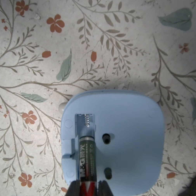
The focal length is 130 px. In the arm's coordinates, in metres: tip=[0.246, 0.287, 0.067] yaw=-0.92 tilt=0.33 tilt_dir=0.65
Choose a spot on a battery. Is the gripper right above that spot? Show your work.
Battery: at (86, 160)
Where the gripper would land: (91, 187)
Error right in the image ≈ -0.003 m
Error up in the image ≈ 0.015 m
Image right, in the arm's axes = (cos(yaw), sin(yaw)) = (cos(-0.92), sin(-0.92)) = (0.606, -0.796)
Image up, in the arm's axes = (-sin(yaw), cos(yaw)) = (0.796, 0.606)
Move = error right × image right + error up × image up = -0.003 × (0.606, -0.796) + 0.015 × (0.796, 0.606) = (0.010, 0.011) m
New position = tip + move = (0.246, 0.287) + (0.010, 0.011) = (0.256, 0.298) m
Distance to move = √(0.010² + 0.011²) = 0.015 m
Lined up (within 0.02 m)? 0.015 < 0.02, so yes
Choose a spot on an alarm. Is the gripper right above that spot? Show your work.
Alarm: at (131, 140)
Where the gripper would land: (91, 187)
Error right in the image ≈ 0.034 m
Error up in the image ≈ 0.027 m
Image right, in the arm's axes = (cos(yaw), sin(yaw)) = (cos(-0.92), sin(-0.92)) = (0.606, -0.796)
Image up, in the arm's axes = (-sin(yaw), cos(yaw)) = (0.796, 0.606)
Move = error right × image right + error up × image up = 0.034 × (0.606, -0.796) + 0.027 × (0.796, 0.606) = (0.042, -0.011) m
New position = tip + move = (0.246, 0.287) + (0.042, -0.011) = (0.288, 0.276) m
Distance to move = √(0.042² + (-0.011)²) = 0.043 m
Lined up (within 0.02 m)? 0.043 ≥ 0.02, so no
